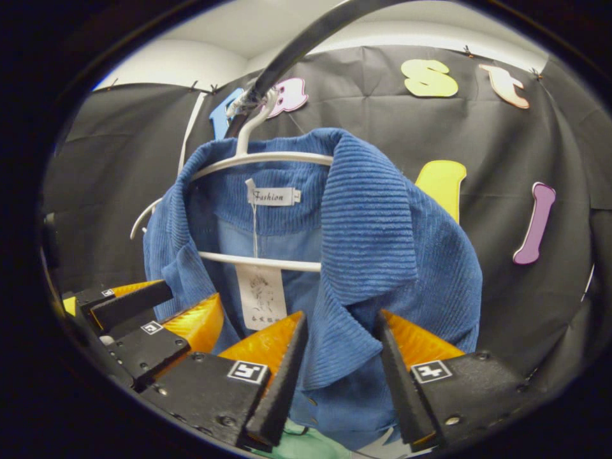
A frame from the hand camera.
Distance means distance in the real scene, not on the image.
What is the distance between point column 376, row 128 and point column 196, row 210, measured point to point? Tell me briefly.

Around 569 mm.

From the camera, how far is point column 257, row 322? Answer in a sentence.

It's 186 mm away.

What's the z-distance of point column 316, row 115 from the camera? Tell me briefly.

Roughly 606 mm.

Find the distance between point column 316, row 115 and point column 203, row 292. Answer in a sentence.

I get 687 mm.

